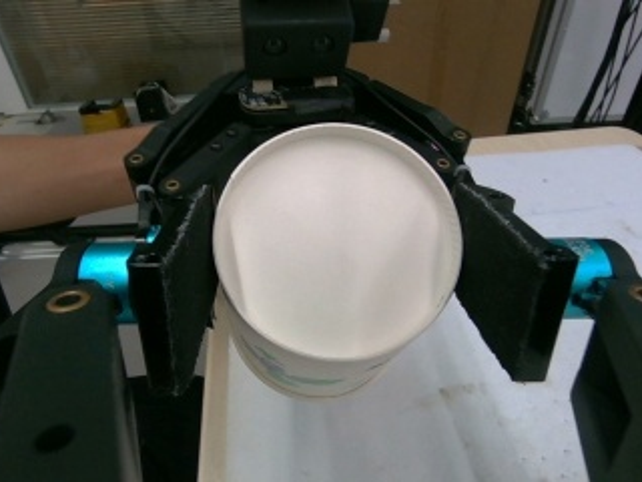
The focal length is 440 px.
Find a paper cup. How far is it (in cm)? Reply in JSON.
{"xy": [338, 229], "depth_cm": 9.6}
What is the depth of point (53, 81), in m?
2.51
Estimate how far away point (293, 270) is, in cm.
9.5
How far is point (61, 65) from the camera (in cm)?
246.3
